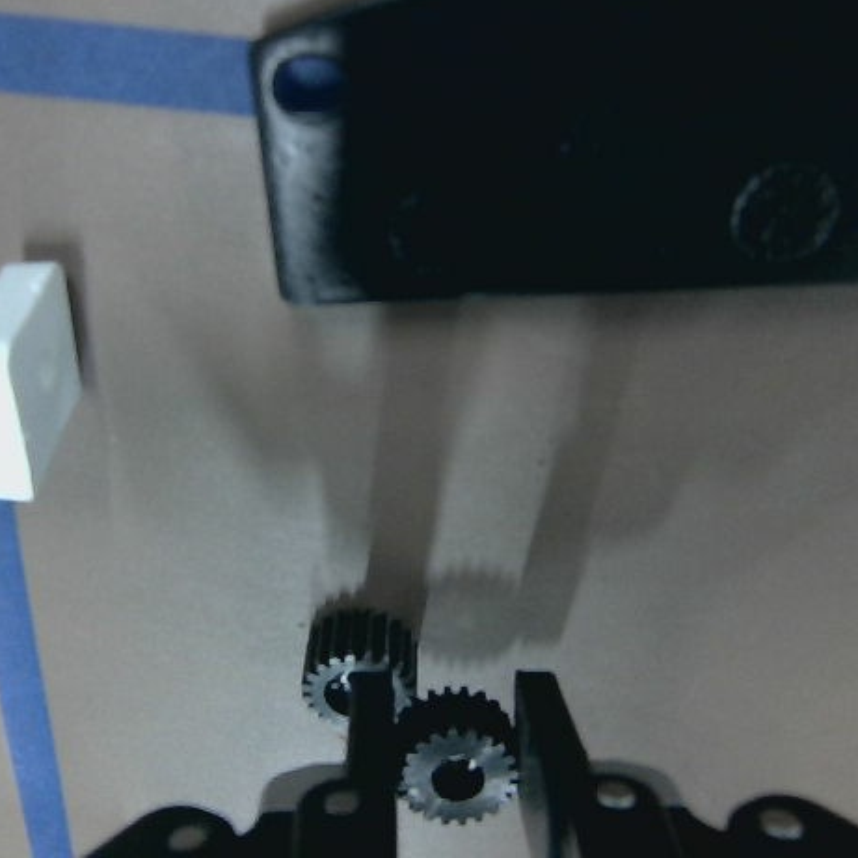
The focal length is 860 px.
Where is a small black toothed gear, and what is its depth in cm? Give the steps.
Position in the image: (350, 643)
Edge pixels: (304, 666), (415, 666)
Size in pixels = 415 − 304 = 111 px
Actual size ≈ 2.0 cm
Depth = focal length × actual size ÷ size in pixels = 860 × 2.0 ÷ 111 = 15.5 cm
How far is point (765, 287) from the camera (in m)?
0.117
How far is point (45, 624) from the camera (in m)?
0.166
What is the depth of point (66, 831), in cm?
20.1
